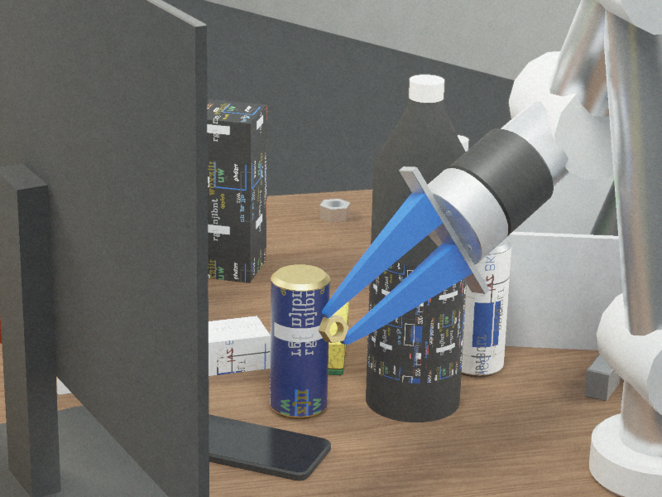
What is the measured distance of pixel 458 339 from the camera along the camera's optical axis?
1.58 metres

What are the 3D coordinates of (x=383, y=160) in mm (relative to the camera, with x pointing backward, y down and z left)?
(-1519, -77, -46)

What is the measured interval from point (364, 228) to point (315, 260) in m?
0.12

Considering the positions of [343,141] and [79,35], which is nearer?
[79,35]

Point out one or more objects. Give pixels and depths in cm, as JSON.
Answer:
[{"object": "can", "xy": [298, 341], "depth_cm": 155.1}, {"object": "bottle", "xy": [435, 328], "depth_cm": 155.2}]

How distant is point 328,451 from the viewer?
60.08 inches

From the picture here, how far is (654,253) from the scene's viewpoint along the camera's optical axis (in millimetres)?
1388

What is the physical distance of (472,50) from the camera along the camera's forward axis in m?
4.80

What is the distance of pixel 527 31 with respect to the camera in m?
4.66

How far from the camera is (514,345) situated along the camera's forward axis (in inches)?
68.43

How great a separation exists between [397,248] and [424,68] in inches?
137.50

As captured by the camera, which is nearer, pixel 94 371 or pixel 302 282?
pixel 94 371

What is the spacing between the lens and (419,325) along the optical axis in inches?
60.92

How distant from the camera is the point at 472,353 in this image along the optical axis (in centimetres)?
165.9

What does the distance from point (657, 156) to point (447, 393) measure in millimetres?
344

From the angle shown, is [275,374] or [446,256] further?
[275,374]

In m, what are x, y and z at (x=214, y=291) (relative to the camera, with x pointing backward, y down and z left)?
(-1.846, 0.046, 0.123)

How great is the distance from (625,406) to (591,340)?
0.855 feet
